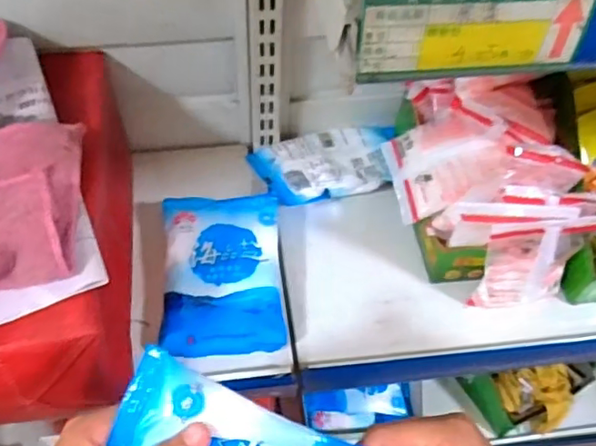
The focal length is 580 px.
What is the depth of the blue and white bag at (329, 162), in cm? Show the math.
Edge pixels: (246, 160), (392, 134)
Real size: about 16.6 cm
Size in pixels = sqrt((392 - 246)^2 + (160 - 134)^2) = 148 px
Distance = focal length * real size / size in pixels = 580 * 16.6 / 148 = 65.1 cm
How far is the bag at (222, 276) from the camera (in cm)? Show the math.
Edge pixels: (223, 198), (222, 355)
Real size: about 15.6 cm
Size in pixels = sqrt((223 - 222)^2 + (355 - 198)^2) = 157 px
Distance = focal length * real size / size in pixels = 580 * 15.6 / 157 = 57.6 cm
